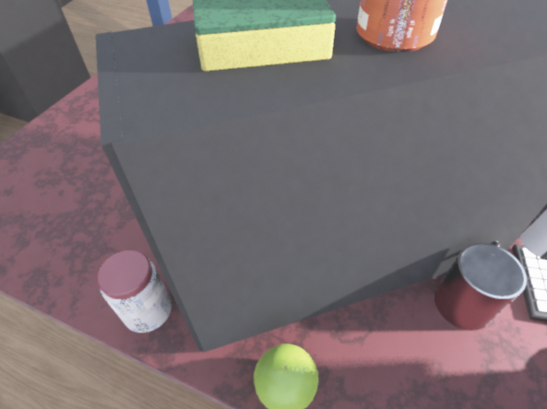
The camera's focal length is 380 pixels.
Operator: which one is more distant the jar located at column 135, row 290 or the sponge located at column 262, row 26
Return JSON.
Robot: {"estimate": "jar"}
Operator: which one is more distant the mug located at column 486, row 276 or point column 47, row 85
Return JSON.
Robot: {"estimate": "point column 47, row 85"}
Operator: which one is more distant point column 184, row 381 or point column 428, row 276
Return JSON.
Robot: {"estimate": "point column 428, row 276"}
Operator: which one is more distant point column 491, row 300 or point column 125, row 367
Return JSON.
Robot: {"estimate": "point column 125, row 367"}
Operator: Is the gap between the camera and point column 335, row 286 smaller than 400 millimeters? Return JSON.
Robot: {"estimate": false}
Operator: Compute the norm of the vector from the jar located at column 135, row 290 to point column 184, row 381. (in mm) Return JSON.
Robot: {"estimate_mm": 147}
